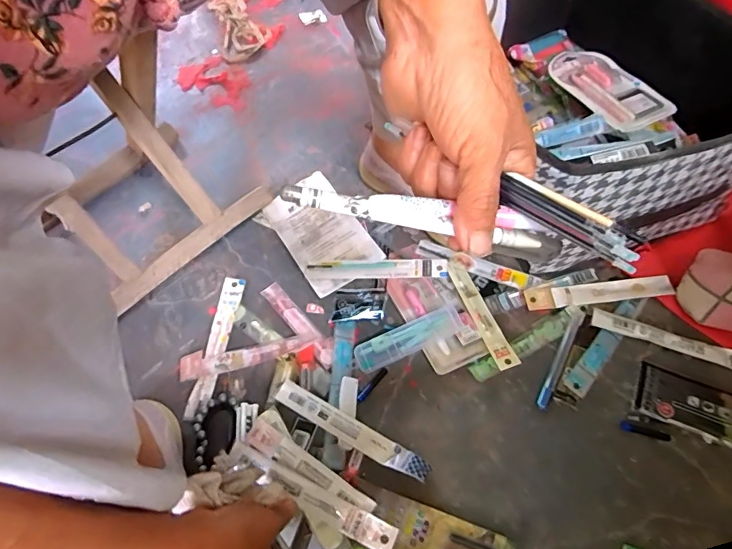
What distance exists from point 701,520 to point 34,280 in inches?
22.07

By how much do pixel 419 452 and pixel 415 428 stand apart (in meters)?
0.025

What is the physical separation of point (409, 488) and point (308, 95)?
0.634 metres

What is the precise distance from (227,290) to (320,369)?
0.533 ft

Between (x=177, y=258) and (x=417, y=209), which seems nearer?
(x=417, y=209)

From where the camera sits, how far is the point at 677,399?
48.8 centimetres

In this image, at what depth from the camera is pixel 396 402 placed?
0.498 metres

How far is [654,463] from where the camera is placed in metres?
0.460

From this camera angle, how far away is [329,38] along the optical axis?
89.5cm

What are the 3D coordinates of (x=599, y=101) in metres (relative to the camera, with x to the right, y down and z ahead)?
(0.331, -0.245, 0.648)

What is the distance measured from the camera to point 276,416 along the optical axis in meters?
0.466

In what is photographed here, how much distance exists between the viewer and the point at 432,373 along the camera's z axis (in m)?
0.517

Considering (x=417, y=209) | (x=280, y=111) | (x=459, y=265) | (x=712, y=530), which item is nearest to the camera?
(x=417, y=209)

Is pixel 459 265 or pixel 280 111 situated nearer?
pixel 459 265

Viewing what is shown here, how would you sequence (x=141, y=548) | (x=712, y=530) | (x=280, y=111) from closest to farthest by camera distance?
(x=141, y=548), (x=712, y=530), (x=280, y=111)

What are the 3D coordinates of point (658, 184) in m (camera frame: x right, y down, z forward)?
(0.297, -0.092, 0.463)

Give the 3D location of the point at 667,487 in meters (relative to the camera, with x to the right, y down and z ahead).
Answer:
(0.296, 0.209, 0.447)

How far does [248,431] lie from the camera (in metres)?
0.465

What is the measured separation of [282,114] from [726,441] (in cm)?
73.8

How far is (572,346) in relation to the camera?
1.721ft

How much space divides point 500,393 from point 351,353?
170 mm

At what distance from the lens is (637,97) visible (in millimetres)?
665

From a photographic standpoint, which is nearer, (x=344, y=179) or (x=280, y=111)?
(x=344, y=179)
